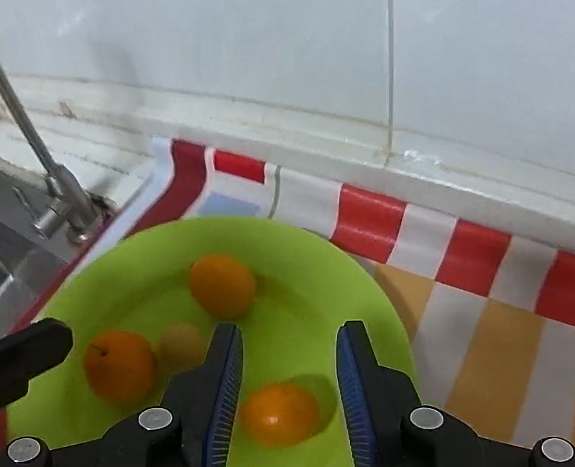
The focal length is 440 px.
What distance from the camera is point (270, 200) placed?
298 millimetres

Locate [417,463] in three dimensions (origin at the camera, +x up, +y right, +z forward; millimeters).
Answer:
(-41, 23, 69)

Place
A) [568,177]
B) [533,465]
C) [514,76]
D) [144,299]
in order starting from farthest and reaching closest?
[144,299] → [568,177] → [514,76] → [533,465]

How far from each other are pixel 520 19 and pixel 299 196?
0.174 m

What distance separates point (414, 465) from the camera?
0.227 feet

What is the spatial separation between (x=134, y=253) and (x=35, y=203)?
0.593ft

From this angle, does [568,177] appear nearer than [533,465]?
No

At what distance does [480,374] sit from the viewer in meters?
0.207

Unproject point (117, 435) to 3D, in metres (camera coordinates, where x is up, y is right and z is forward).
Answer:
(-0.038, -0.031, 0.072)

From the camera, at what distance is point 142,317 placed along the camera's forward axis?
0.821 ft

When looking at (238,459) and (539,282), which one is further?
(539,282)

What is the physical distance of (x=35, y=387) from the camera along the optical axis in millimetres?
214

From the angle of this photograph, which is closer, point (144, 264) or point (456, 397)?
point (456, 397)

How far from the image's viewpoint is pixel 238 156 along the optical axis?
301 millimetres

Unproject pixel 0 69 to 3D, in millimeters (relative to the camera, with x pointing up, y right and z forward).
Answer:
(102, -182, 222)

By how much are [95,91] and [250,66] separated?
6.84 inches

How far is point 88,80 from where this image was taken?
1.156ft

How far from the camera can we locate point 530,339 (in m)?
0.213

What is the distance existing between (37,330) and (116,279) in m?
0.144

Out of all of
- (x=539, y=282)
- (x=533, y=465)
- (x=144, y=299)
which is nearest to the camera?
(x=533, y=465)

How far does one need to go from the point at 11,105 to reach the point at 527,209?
0.323m

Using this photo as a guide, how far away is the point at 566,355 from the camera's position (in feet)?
0.663

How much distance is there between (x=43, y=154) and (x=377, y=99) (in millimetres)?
229
